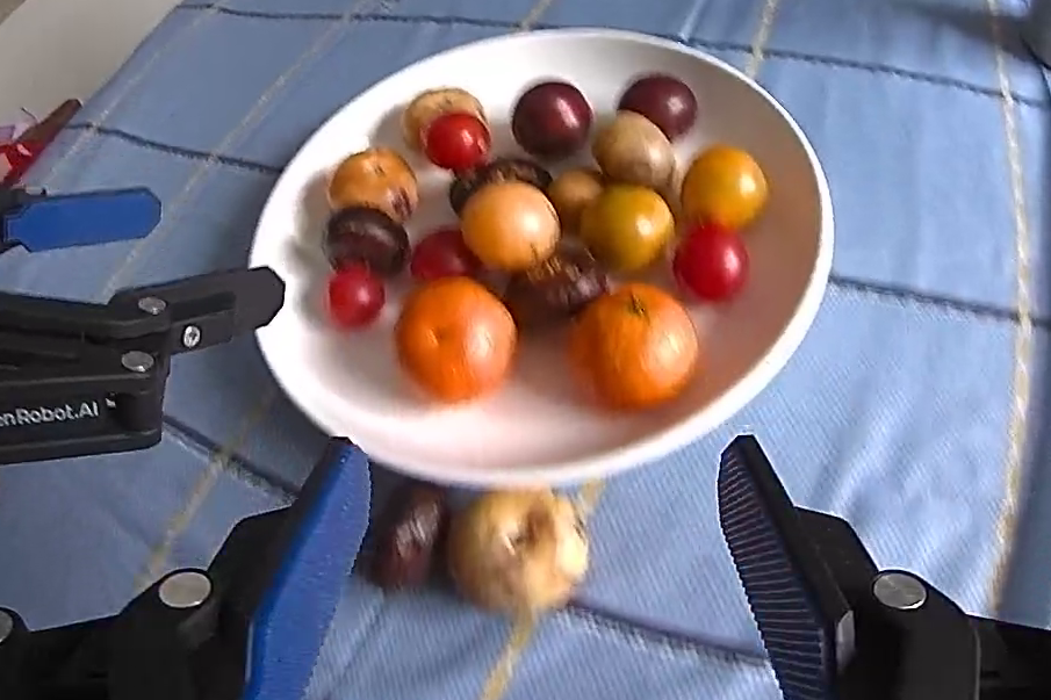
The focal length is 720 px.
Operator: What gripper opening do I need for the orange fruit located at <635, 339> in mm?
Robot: 43
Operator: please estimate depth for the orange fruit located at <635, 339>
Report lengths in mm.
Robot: 242
